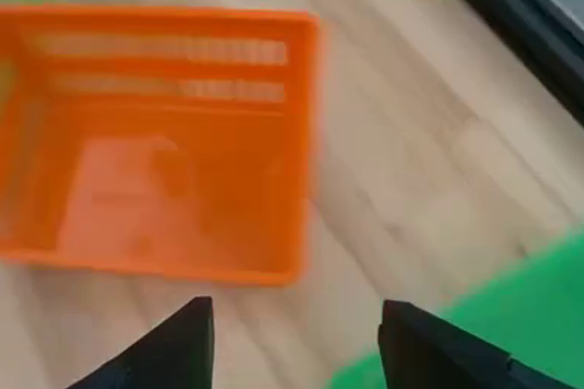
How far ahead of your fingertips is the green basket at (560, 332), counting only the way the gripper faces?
roughly 8.2 centimetres
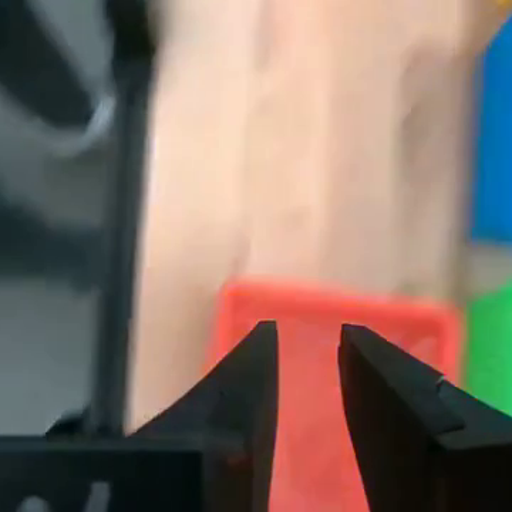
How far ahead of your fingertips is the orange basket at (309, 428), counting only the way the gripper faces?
roughly 10.9 centimetres
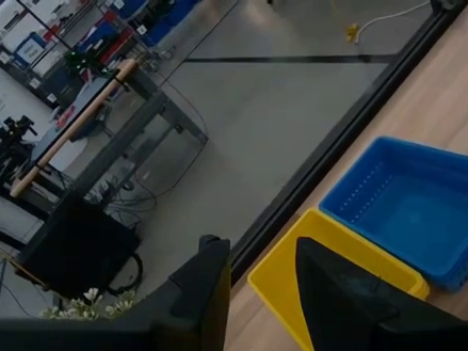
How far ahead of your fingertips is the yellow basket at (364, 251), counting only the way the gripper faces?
roughly 21.8 centimetres
